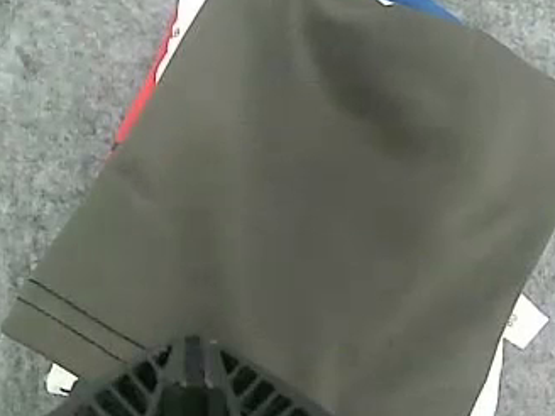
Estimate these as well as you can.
Q: Between the dark shirt seen at x=325, y=183 and the point at x=203, y=212, how far is it, in metres?
A: 0.042 meters
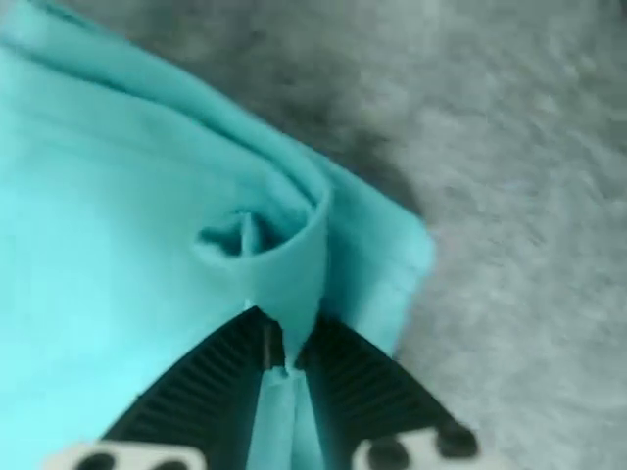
Q: Between the teal shirt seen at x=127, y=254 and the point at x=404, y=406, how far is it, in metres?
A: 0.096 meters
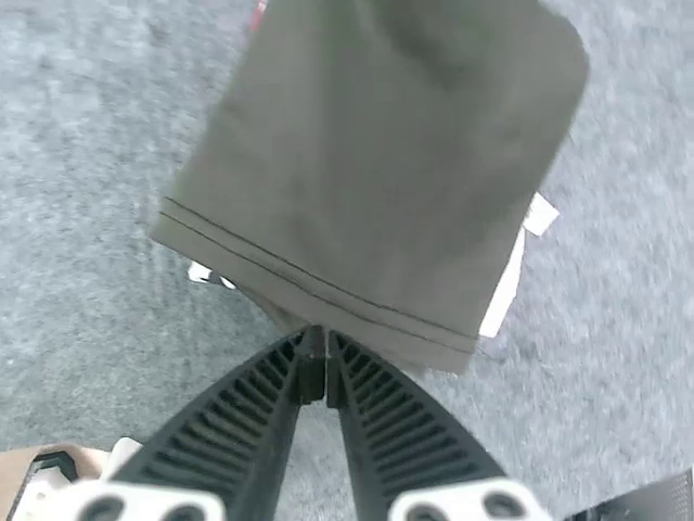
Q: Between the olive shirt seen at x=380, y=163 and the point at x=227, y=432, how far is it, in metres?
A: 0.144 meters
